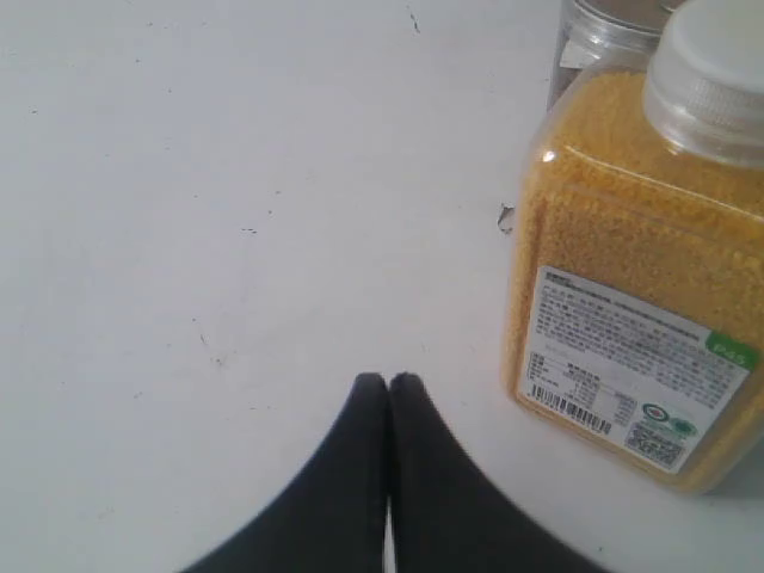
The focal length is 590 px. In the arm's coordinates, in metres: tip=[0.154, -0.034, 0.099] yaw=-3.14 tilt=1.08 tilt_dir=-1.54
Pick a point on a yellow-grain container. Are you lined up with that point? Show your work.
Yellow-grain container: at (633, 300)
Spot straight below the gripper: (402, 566)
Gap right in the picture ≈ 0.062 m
Gap up in the picture ≈ 0.037 m
Picture right, in the arm's axes = (cos(yaw), sin(yaw)) = (cos(-3.14), sin(-3.14)) = (-1.000, -0.002)
Picture up, in the arm's axes = (-sin(yaw), cos(yaw)) = (0.002, -1.000)
Move = gap right * picture right + gap up * picture up = 0.062 * (-1.000, -0.002) + 0.037 * (0.002, -1.000) = (-0.062, -0.037) m
New position = tip + move = (0.154, -0.034) + (-0.062, -0.037) = (0.092, -0.071) m
Distance to move = sqrt((-0.062)^2 + (-0.037)^2) = 0.072 m
Lined up (within 0.02 m)? 0.072 >= 0.02, so no
